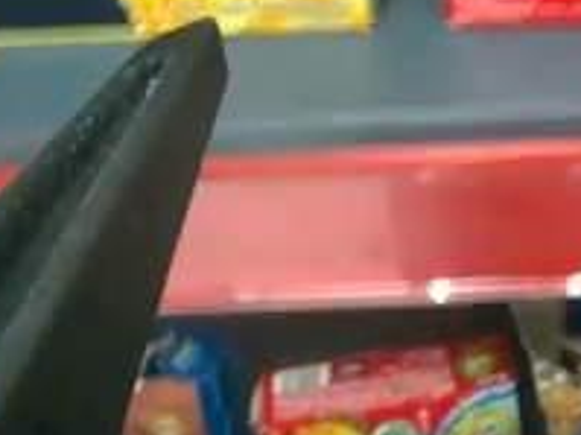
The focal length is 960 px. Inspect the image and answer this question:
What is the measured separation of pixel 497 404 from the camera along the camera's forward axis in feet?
1.935

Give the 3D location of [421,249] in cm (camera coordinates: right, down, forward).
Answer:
(3.7, 0.9, 26.5)

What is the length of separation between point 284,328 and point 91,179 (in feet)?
1.789

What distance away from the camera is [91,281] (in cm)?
9.6

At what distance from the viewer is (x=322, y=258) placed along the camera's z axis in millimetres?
272

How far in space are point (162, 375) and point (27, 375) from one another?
54.3 cm

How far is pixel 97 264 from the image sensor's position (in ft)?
0.318

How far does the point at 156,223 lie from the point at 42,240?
15mm

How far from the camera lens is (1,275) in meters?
0.095

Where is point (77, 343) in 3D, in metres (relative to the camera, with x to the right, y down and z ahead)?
(-0.018, 0.011, 0.094)

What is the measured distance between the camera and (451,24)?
10.92 inches

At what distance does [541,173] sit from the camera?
246 mm

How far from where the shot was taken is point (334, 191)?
0.260 m

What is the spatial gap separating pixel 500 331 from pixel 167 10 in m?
0.377

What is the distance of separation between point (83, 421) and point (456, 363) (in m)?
0.521

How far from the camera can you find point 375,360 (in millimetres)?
611

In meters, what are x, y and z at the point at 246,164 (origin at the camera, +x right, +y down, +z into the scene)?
(-0.011, -0.014, 0.266)
